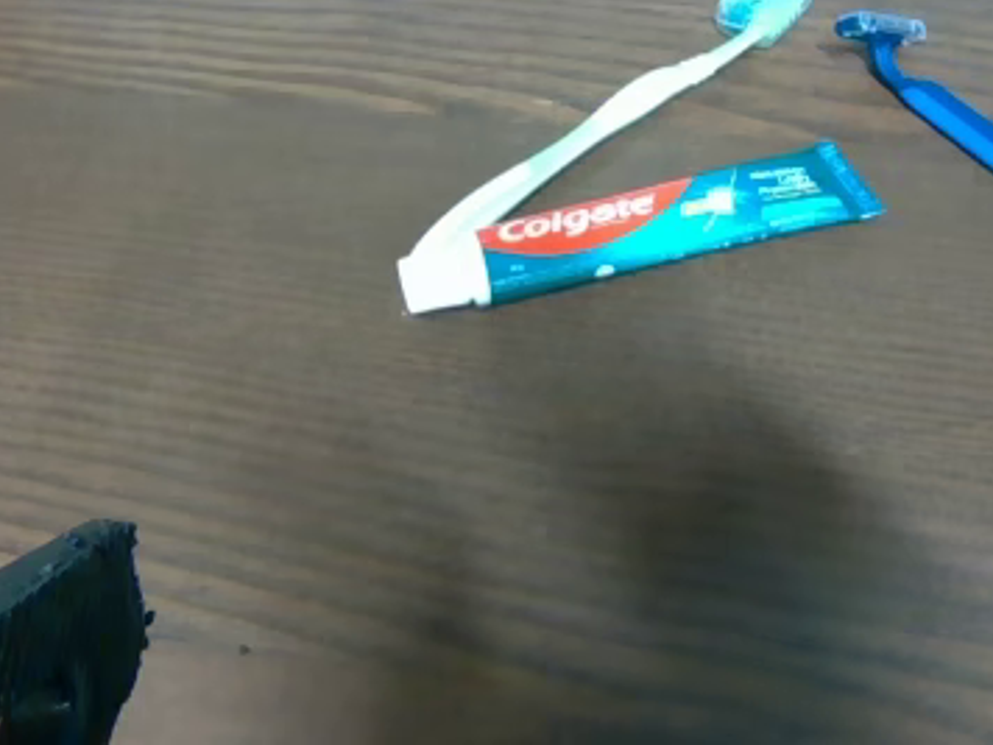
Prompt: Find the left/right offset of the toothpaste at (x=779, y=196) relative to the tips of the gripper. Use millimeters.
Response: Right: 69mm.

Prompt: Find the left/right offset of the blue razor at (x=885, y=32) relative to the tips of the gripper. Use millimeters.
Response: Right: 119mm.

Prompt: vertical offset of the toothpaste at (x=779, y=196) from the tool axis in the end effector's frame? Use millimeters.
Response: Down: 36mm.

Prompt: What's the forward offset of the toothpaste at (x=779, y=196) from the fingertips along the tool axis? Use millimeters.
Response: 182mm.

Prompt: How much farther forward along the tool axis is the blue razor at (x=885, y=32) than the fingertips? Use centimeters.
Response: 25.4cm.

